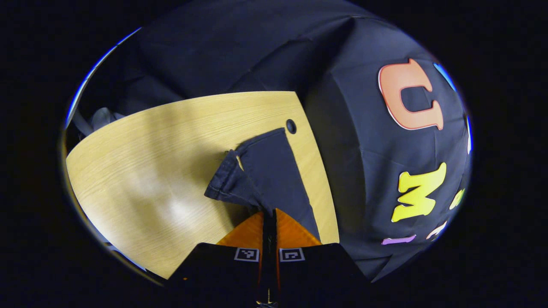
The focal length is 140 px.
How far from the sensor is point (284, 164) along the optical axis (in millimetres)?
366

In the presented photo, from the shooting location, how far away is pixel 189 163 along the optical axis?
19.7 centimetres

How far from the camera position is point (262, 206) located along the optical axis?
139 millimetres

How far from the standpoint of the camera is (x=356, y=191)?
51.0 cm

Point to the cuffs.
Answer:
(224, 177)

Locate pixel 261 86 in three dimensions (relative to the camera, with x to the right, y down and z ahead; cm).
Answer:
(-5.7, -38.3, 57.2)

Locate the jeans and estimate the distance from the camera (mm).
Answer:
(265, 176), 310 mm

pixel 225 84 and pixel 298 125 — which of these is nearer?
pixel 298 125

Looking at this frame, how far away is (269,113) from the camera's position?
36.3 centimetres

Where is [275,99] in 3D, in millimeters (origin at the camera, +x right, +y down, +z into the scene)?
(7, -209, 400)

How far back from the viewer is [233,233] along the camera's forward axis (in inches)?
3.51

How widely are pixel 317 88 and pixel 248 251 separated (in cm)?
53.5

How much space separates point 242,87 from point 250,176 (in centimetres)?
54.3

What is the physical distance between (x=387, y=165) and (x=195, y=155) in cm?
58.3

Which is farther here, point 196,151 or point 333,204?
point 333,204

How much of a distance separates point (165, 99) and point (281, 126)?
684mm

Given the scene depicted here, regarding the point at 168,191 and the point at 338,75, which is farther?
the point at 338,75

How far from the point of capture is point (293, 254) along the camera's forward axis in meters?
0.061

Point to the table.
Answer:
[150, 171]

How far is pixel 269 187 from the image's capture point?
0.312 m
